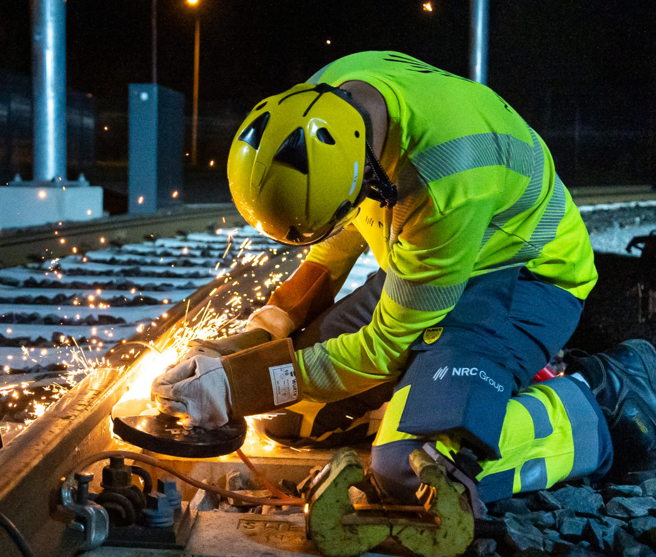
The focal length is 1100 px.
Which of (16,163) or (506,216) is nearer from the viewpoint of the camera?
(506,216)

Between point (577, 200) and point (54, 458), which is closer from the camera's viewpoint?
point (54, 458)

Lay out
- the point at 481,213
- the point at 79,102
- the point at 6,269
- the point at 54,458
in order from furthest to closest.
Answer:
the point at 79,102
the point at 6,269
the point at 481,213
the point at 54,458

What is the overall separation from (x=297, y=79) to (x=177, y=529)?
2799 inches

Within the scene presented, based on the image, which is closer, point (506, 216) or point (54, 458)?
point (54, 458)

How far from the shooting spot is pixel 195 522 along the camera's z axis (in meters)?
2.76

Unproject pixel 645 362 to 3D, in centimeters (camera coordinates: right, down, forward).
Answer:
(109, 29, 372)

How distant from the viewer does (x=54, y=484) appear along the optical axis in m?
2.51

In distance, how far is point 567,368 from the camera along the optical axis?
4888 millimetres

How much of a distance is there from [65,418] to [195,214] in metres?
11.4

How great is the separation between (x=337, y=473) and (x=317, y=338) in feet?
4.55

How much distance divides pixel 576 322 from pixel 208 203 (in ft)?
60.0

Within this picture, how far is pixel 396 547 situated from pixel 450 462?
0.25m

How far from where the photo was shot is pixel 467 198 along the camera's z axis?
3.01 m

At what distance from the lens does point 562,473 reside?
3.28 metres

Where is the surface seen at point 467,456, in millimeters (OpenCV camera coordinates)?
(368, 469, 2897)

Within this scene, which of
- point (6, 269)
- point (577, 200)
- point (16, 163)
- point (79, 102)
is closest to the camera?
point (6, 269)

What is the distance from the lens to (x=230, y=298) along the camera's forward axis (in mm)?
6101

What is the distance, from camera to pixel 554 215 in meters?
3.50

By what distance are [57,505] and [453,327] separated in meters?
1.27

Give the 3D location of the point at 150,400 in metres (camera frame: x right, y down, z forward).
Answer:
(-0.57, 0.39, 3.53)

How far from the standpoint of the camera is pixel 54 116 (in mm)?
11722

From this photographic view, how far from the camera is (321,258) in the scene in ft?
13.3
